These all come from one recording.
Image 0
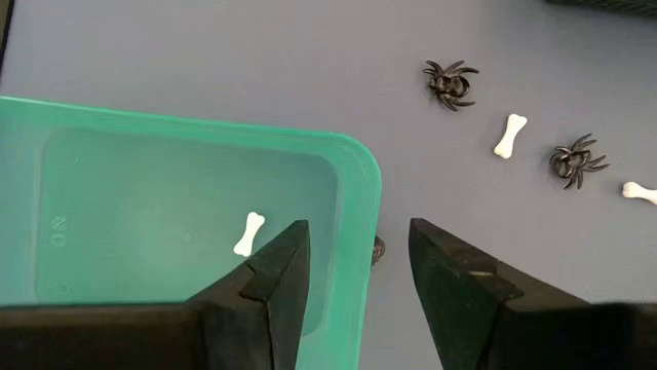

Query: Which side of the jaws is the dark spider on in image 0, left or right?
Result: right
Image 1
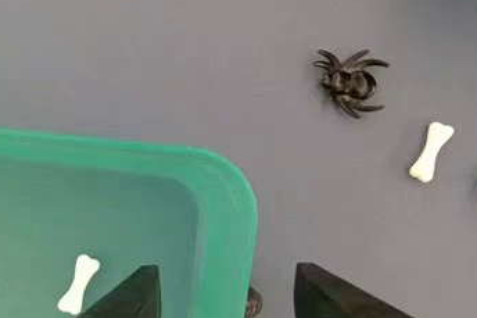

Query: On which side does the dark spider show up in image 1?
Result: right
